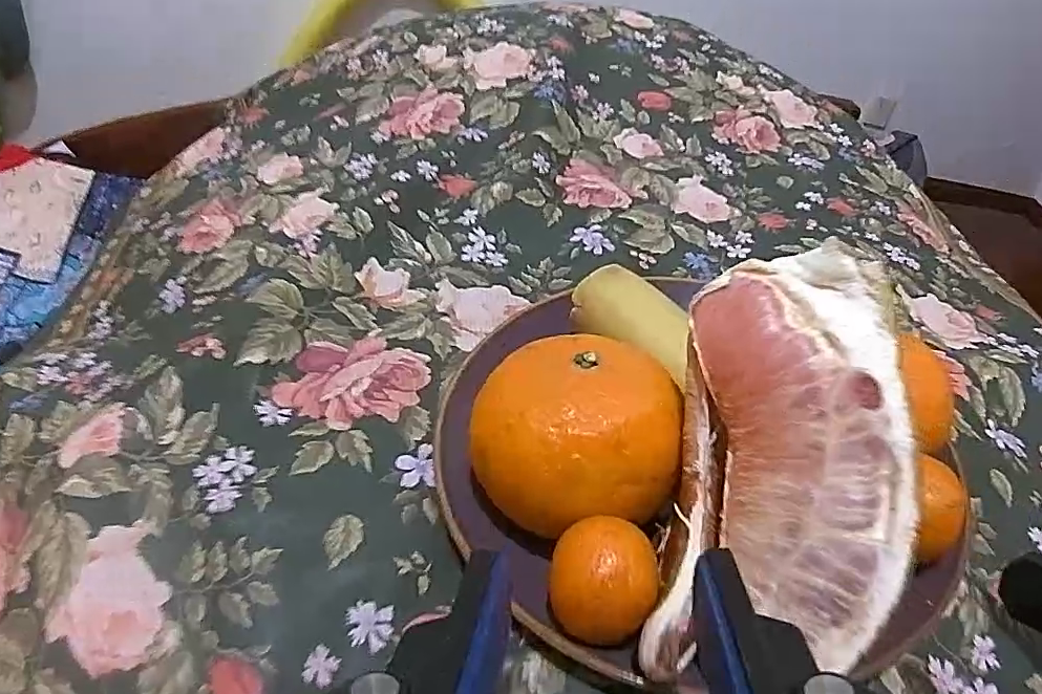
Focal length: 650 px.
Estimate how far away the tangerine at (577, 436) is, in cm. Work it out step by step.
True size ≈ 6.0 cm
Edge pixels: (469, 436), (681, 436)
Size in pixels = 681 - 469 = 212 px
Depth = focal length · true size / size in pixels = 650 · 6.0 / 212 = 18.4 cm
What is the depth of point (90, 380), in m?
0.212
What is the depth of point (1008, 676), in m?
0.179
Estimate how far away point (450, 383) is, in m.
0.245
